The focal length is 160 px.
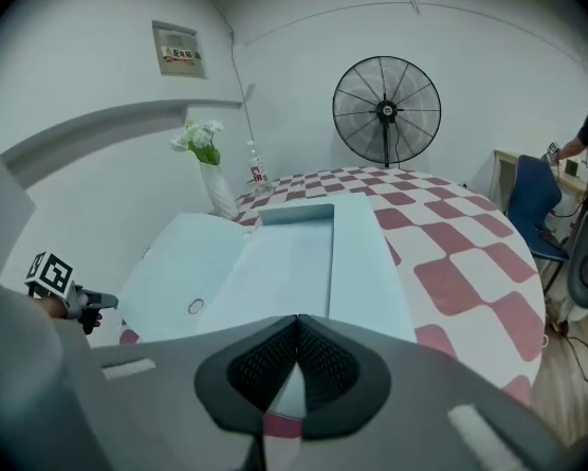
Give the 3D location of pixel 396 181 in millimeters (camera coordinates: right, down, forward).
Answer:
(333, -178, 458)

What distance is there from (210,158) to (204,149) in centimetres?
3.0

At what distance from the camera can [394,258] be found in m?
0.21

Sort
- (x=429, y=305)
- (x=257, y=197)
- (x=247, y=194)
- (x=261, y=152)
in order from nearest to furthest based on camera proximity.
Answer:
(x=429, y=305) < (x=257, y=197) < (x=247, y=194) < (x=261, y=152)

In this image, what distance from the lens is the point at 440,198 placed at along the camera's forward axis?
0.31 meters

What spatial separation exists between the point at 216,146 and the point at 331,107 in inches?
41.07

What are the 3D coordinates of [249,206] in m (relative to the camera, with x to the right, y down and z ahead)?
(-0.166, -0.105, 0.576)

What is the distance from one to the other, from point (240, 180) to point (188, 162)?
0.49m

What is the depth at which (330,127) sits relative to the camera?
128.1 centimetres

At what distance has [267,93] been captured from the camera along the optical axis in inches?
49.52

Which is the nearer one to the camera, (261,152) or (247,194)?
(247,194)

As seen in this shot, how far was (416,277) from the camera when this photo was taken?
0.17 m

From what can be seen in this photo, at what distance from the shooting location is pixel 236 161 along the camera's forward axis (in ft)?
4.48

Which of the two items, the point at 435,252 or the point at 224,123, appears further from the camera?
the point at 224,123

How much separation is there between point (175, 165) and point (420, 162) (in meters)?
2.00

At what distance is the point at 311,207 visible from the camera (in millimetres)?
315

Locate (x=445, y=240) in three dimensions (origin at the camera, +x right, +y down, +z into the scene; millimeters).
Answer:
(244, 8, 199)

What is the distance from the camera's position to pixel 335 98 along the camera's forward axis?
36.21 inches

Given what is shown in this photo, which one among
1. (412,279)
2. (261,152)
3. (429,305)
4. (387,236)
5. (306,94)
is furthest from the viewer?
(261,152)

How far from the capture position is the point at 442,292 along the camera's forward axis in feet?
0.46

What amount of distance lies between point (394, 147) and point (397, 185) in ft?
3.00

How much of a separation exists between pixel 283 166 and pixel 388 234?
1588 mm

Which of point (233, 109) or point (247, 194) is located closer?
point (247, 194)
